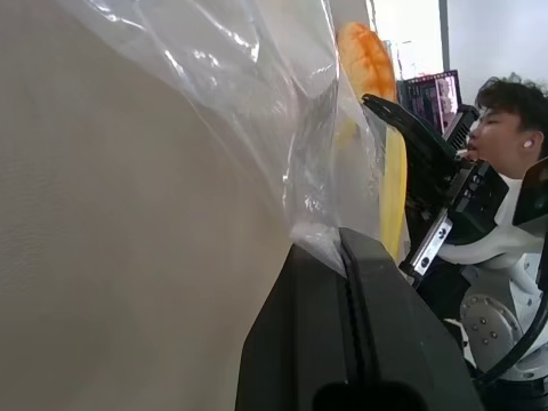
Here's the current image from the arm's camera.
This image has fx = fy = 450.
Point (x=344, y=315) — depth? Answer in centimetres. The camera is 6.8 centimetres from point (x=344, y=315).
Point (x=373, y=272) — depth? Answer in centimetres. The camera is 7.2 centimetres from point (x=373, y=272).
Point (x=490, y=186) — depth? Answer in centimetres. The camera is 24.6 centimetres from point (x=490, y=186).
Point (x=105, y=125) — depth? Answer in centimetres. The camera is 10.1 centimetres from point (x=105, y=125).
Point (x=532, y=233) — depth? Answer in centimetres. The camera is 22.8 centimetres from point (x=532, y=233).
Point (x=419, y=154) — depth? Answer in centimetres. The camera is 25.7 centimetres from point (x=419, y=154).
